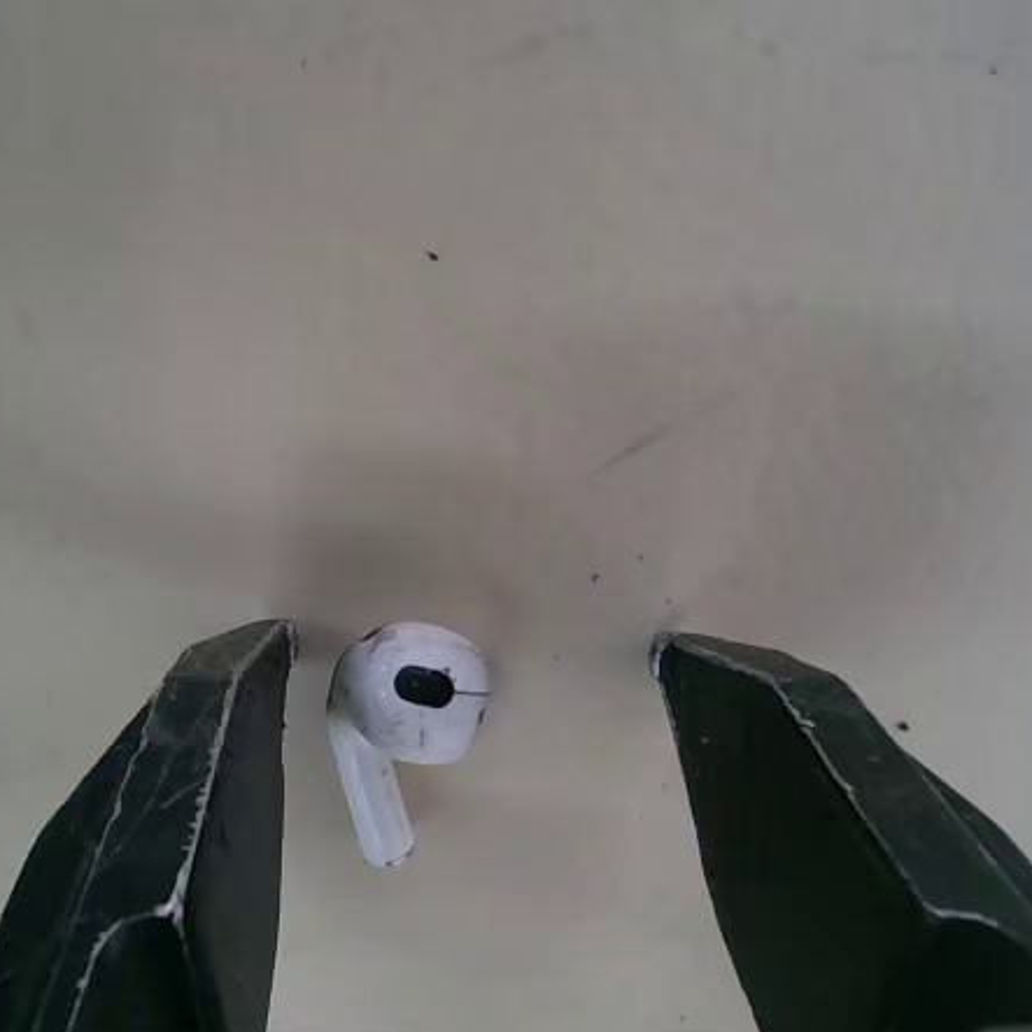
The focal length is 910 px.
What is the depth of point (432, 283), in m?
0.088
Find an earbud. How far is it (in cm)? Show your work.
Pixel: (408, 690)
Edge pixels: (351, 809), (440, 630)
Span in pixels = sqrt((440 - 351)^2 + (809 - 630)^2) = 200 px
Actual span ≈ 2.3 cm
Distance from the camera = focal length * actual span / span in pixels = 910 * 2.3 / 200 = 10.5 cm
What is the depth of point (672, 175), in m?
0.085
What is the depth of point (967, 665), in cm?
9.9
